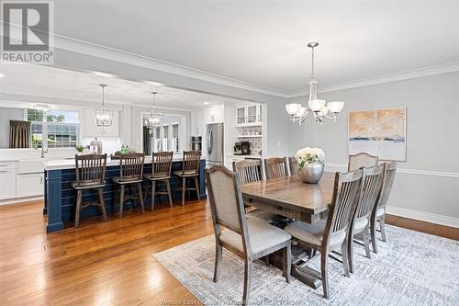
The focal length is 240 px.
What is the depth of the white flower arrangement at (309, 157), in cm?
287.1
